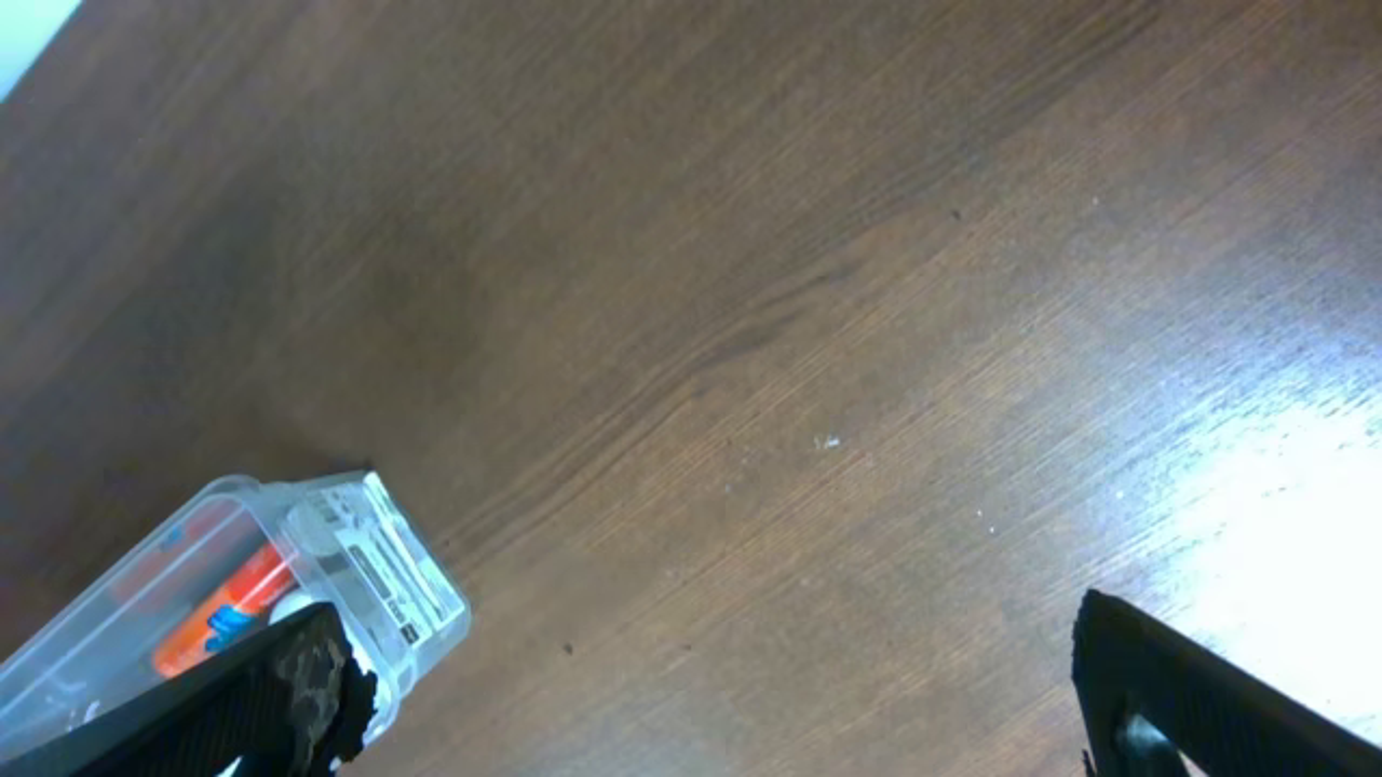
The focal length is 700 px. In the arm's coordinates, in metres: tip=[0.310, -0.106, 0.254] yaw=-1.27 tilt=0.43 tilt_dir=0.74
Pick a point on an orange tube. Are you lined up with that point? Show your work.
Orange tube: pixel (262, 581)
Spot straight below the gripper: (787, 432)
Gap right in the picture ~ -0.280 m
Gap up in the picture ~ -0.086 m
Picture right, in the arm's axes = (cos(yaw), sin(yaw)) = (cos(-1.27), sin(-1.27)) = (0.296, -0.955)
Picture up, in the arm's axes = (-sin(yaw), cos(yaw)) = (0.955, 0.296)
Move = gap right * picture right + gap up * picture up = -0.280 * (0.296, -0.955) + (-0.086) * (0.955, 0.296) = (-0.165, 0.242) m
Goal = tip + move = (0.310, -0.106) + (-0.165, 0.242) = (0.145, 0.136) m
Distance to move = sqrt((-0.165)**2 + 0.242**2) = 0.293 m
Lined up (within 0.02 m)? 0.293 >= 0.02, so no
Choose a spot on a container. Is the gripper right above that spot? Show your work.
Container: pixel (333, 521)
Spot straight below the gripper: (787, 432)
Gap right in the picture ~ -0.220 m
Gap up in the picture ~ -0.045 m
Picture right, in the arm's axes = (cos(yaw), sin(yaw)) = (cos(-1.27), sin(-1.27)) = (0.296, -0.955)
Picture up, in the arm's axes = (-sin(yaw), cos(yaw)) = (0.955, 0.296)
Move = gap right * picture right + gap up * picture up = -0.220 * (0.296, -0.955) + (-0.045) * (0.955, 0.296) = (-0.108, 0.197) m
Goal = tip + move = (0.310, -0.106) + (-0.108, 0.197) = (0.202, 0.091) m
Distance to move = sqrt((-0.108)**2 + 0.197**2) = 0.225 m
Lined up (within 0.02 m)? 0.225 >= 0.02, so no
